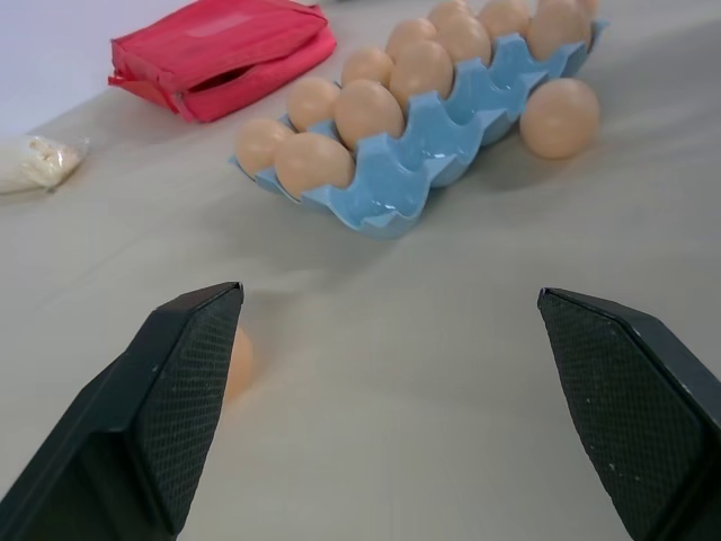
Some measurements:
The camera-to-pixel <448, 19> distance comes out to 29.8 centimeters.
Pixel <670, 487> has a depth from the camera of 6.1 centimeters.
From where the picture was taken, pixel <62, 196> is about 42.7 centimeters away.
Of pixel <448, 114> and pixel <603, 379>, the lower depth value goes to pixel <603, 379>.
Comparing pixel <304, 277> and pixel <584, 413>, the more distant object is pixel <304, 277>.
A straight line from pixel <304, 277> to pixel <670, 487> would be 19.6 centimeters long.
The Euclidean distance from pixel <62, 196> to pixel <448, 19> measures 38.5 centimeters.
